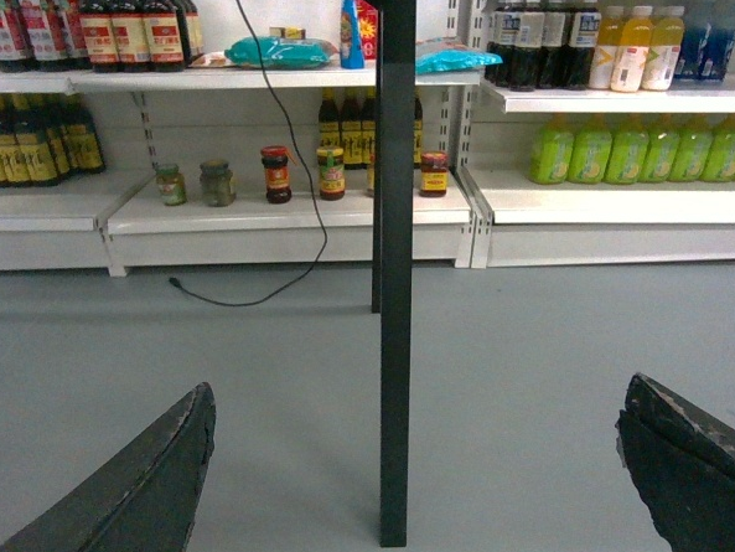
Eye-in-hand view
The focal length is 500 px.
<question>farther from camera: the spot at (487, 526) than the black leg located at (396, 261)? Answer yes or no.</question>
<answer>yes</answer>
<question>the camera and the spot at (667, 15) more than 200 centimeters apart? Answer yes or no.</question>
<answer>no</answer>
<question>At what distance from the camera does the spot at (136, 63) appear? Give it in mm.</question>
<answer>1123 millimeters</answer>
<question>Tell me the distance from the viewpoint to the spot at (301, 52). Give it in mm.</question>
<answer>1107 millimeters</answer>
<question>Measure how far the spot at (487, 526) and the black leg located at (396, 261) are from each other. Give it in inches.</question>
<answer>16.0 inches</answer>
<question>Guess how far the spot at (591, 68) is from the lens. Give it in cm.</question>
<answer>123.3 centimeters</answer>
